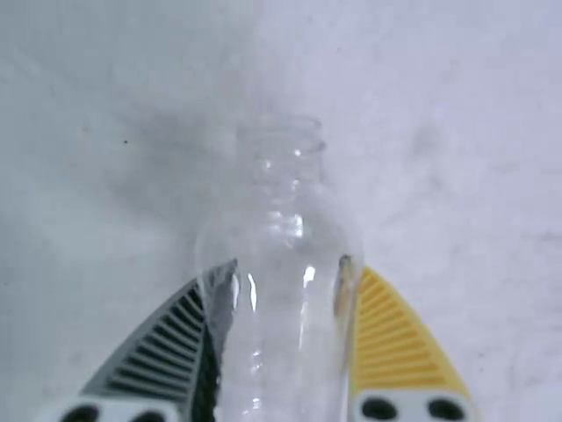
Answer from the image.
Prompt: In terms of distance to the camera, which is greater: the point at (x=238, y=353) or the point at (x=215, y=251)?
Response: The point at (x=215, y=251).

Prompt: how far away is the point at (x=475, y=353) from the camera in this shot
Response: 14.4 centimetres.

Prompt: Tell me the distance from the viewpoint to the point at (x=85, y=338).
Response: 13.9 centimetres.

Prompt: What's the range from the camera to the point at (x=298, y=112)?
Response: 11.9 centimetres.

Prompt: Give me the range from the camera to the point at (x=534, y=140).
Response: 12.2 centimetres.

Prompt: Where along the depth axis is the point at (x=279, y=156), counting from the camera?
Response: 13.4 centimetres.

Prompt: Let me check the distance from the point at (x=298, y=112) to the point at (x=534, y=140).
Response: 7.3 centimetres.

